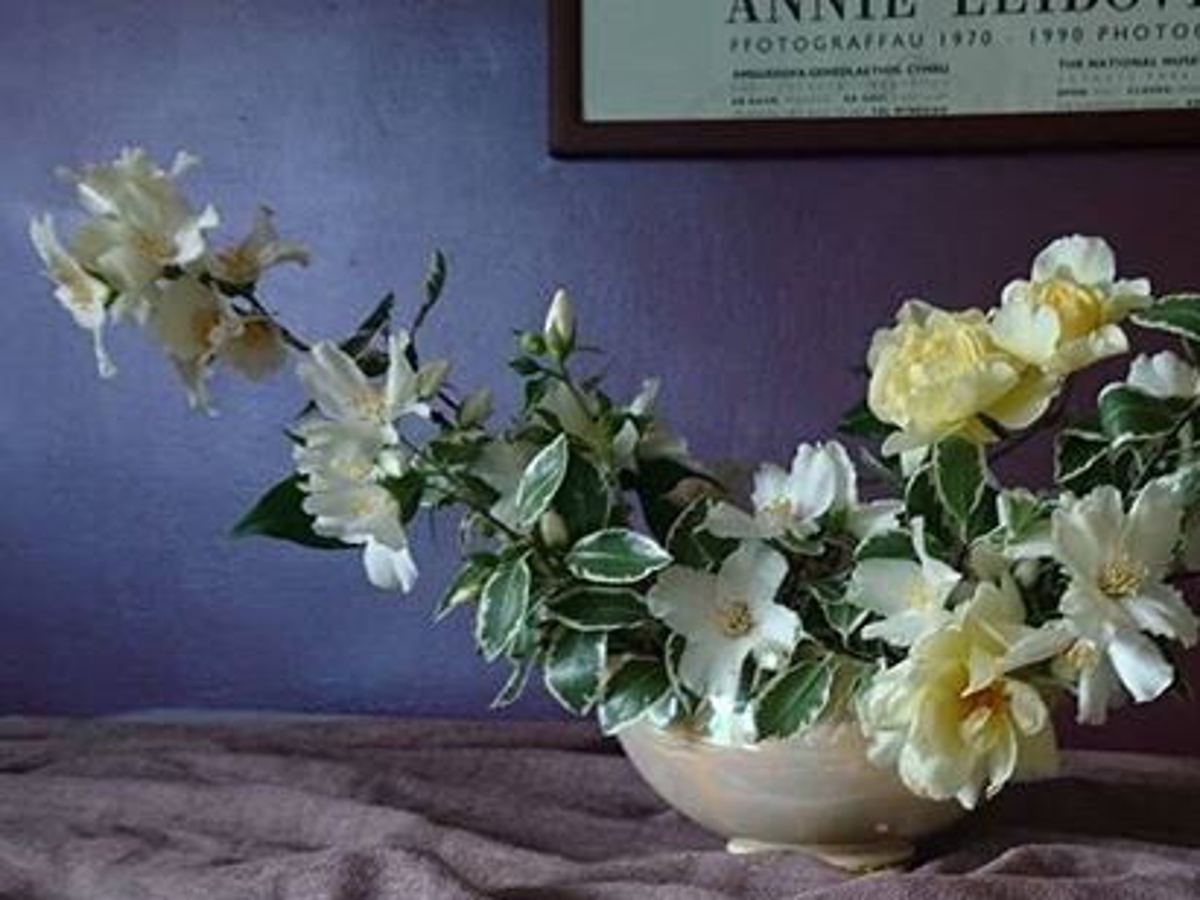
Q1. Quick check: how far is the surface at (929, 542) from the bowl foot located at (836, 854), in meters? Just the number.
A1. 0.184

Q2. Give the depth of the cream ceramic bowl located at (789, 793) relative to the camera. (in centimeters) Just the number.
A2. 113.1

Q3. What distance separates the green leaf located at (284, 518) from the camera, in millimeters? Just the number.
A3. 1112

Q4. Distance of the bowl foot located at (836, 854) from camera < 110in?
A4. yes

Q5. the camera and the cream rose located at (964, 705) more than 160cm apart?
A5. no

